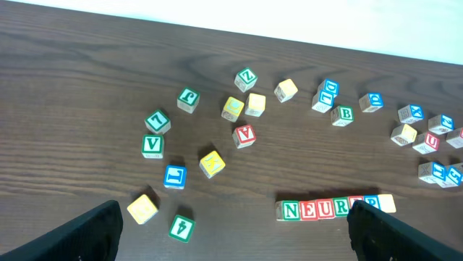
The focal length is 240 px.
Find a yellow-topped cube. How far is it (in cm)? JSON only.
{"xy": [142, 209], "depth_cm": 33.1}
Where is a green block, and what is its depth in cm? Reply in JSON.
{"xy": [340, 201], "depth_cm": 39.1}
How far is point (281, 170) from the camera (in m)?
0.423
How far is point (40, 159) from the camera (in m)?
0.354
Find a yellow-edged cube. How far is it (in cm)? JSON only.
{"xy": [234, 106], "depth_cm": 41.7}
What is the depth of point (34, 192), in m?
0.338
